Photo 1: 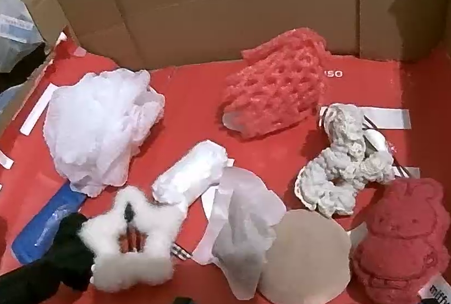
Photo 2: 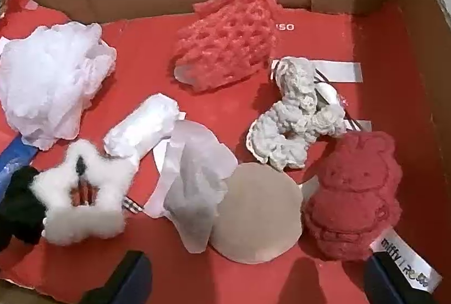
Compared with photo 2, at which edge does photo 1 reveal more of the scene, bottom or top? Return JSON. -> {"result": "top"}
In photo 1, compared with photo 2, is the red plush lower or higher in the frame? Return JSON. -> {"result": "lower"}
